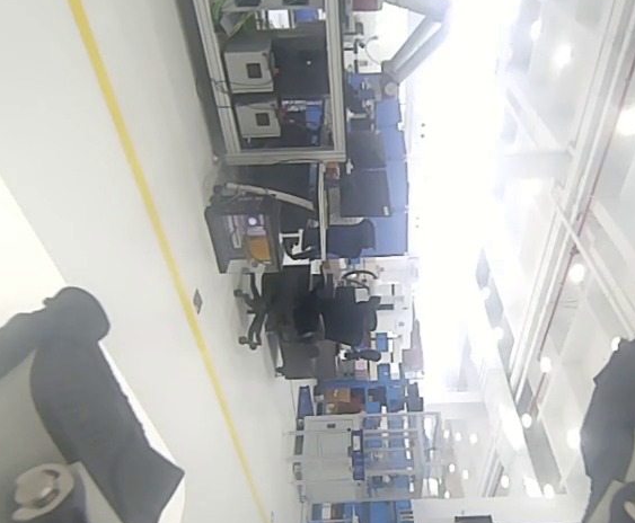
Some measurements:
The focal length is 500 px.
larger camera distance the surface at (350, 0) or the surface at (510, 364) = The surface at (510, 364)
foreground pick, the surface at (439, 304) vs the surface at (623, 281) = The surface at (623, 281)
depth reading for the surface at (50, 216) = 181 centimetres
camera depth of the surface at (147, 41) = 266 centimetres
